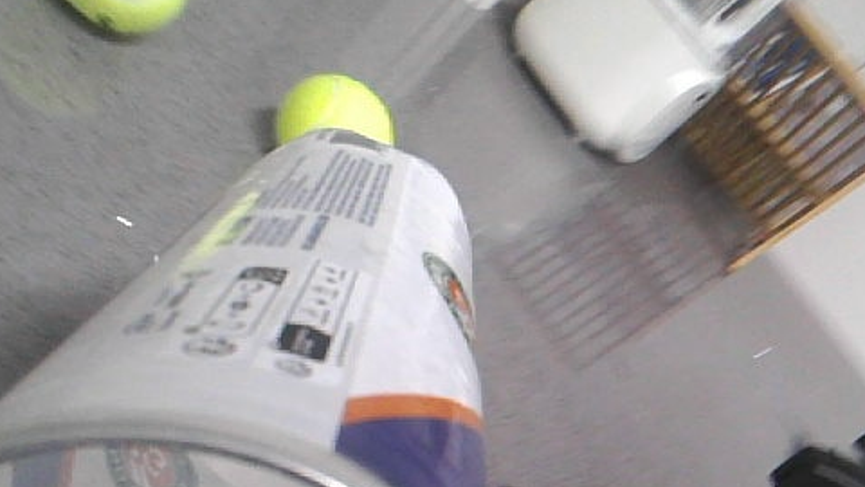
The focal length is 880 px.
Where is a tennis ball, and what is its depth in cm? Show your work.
Position in the image: (327, 100)
Edges: (280, 108), (388, 110)
Size in pixels = √((388 − 280)² + (110 − 108)²) = 108 px
Actual size ≈ 6.2 cm
Depth = focal length × actual size ÷ size in pixels = 880 × 6.2 ÷ 108 = 50.5 cm
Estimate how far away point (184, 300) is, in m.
0.127
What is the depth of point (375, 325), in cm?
13.0
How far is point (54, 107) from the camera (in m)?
0.392
